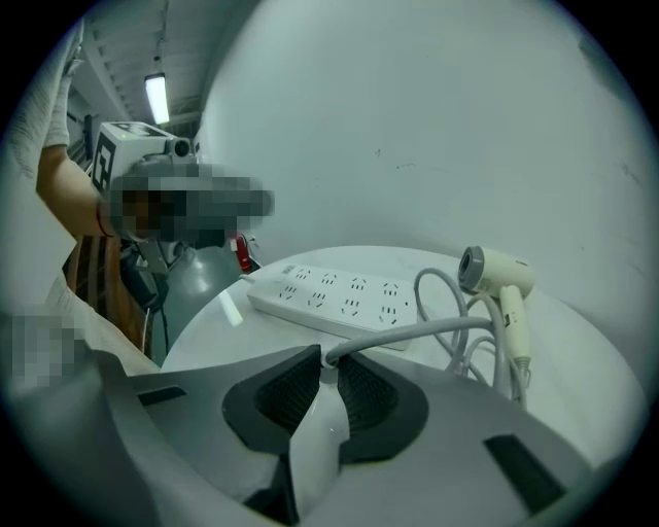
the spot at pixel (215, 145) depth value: 117 cm
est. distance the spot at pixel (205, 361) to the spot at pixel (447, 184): 51 cm
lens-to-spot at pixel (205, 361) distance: 14 cm
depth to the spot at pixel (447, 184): 26 cm
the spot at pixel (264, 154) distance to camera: 67 cm
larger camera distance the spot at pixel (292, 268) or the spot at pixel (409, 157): The spot at pixel (409, 157)
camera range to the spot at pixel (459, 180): 24 cm
